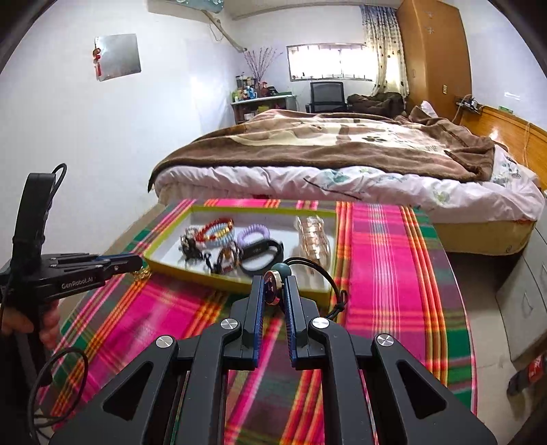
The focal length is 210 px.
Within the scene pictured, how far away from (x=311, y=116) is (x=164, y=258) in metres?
1.803

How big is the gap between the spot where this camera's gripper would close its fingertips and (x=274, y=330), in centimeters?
10.8

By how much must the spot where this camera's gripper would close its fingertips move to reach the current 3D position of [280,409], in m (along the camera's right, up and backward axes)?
(0.007, -0.125, -0.008)

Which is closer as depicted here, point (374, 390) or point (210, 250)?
point (374, 390)

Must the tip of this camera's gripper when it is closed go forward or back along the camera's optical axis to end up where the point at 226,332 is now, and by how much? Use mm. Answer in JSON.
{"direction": "back", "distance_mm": 58}

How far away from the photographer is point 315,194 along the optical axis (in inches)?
24.97

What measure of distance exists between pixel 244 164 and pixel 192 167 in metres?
0.217

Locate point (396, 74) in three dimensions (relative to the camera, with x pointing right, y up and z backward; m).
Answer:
(1.519, 1.890, -1.685)

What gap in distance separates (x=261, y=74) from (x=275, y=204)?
2.815 m

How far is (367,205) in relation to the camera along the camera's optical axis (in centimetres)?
37.7

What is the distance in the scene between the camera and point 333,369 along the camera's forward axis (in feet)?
0.172

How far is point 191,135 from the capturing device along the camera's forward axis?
178.4cm

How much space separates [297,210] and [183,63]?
2.105 m

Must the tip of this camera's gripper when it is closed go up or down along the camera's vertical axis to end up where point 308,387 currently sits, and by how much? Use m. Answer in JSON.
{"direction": "down", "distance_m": 0.109}

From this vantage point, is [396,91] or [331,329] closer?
[331,329]

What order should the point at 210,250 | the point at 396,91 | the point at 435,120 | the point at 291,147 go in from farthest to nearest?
the point at 396,91 → the point at 435,120 → the point at 291,147 → the point at 210,250

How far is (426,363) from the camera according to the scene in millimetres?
137

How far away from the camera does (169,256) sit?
32.6 centimetres

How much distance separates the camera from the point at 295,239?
32.4cm

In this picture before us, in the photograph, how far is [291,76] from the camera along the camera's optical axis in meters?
2.264

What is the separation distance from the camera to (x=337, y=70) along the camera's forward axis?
2.061 m

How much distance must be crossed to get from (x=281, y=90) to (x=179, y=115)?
1.515m

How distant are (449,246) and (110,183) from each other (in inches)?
73.18

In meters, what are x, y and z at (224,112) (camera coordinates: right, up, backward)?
(-0.570, 1.413, -2.206)

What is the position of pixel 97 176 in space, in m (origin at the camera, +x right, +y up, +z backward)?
(-1.139, 0.349, -0.987)

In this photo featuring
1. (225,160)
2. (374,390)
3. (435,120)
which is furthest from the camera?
(435,120)
